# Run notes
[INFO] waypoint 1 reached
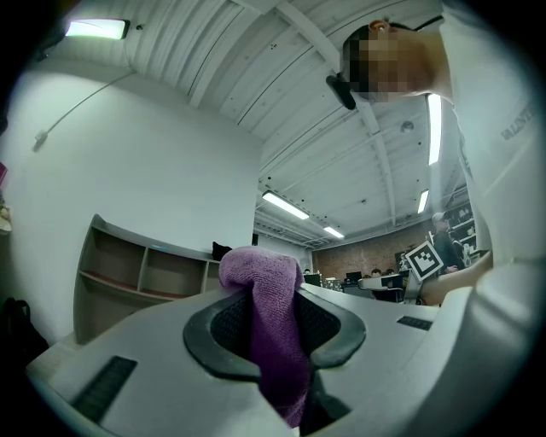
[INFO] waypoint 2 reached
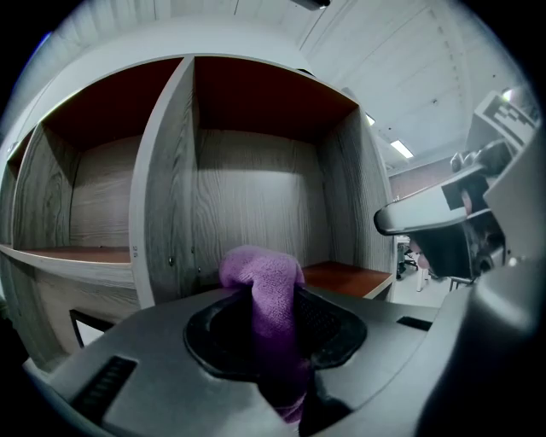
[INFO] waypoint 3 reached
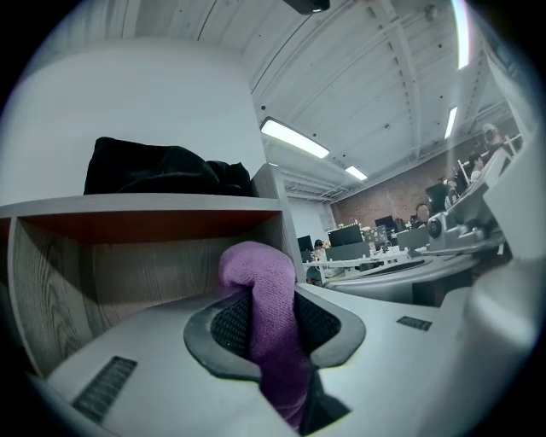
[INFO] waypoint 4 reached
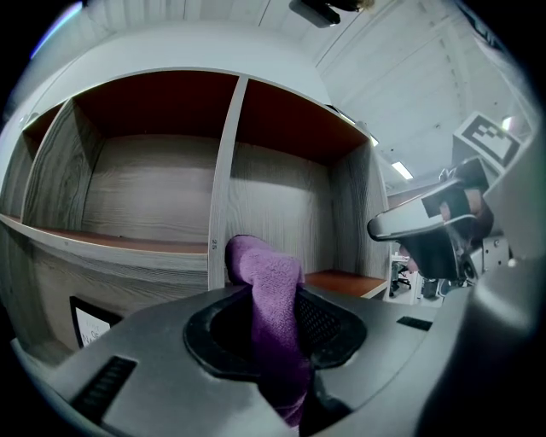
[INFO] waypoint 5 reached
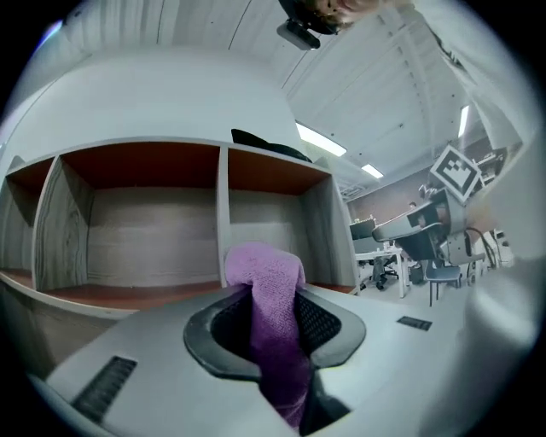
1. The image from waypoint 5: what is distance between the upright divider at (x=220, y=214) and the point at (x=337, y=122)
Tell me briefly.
About 2.56 m apart.
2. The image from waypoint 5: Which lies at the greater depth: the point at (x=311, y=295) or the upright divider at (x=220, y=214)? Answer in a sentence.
The upright divider at (x=220, y=214) is further.
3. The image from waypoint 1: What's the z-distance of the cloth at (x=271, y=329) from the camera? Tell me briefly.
Looks like 0.08 m.
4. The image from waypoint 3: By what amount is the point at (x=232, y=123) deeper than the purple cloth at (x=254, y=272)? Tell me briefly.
0.22 m.
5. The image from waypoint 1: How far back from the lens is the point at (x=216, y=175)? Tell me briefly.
Around 1.00 m.
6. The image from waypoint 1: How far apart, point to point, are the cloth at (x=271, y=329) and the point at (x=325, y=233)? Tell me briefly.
Roughly 5.13 m in a straight line.
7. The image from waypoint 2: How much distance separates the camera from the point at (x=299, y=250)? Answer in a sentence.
It's about 0.23 m away.
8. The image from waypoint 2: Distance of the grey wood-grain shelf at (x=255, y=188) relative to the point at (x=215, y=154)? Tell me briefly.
Around 0.09 m, point to point.
